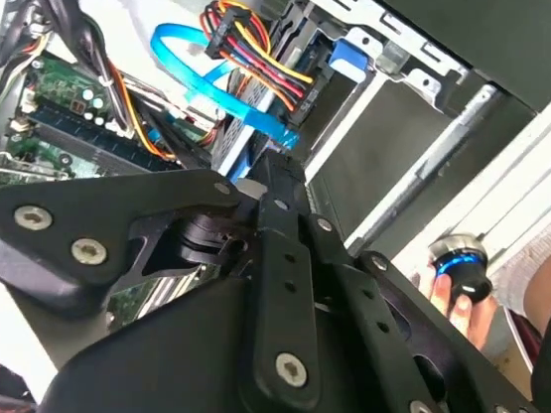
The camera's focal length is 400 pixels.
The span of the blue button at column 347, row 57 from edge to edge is 16 millimetres.
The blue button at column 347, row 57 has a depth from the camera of 170 millimetres.
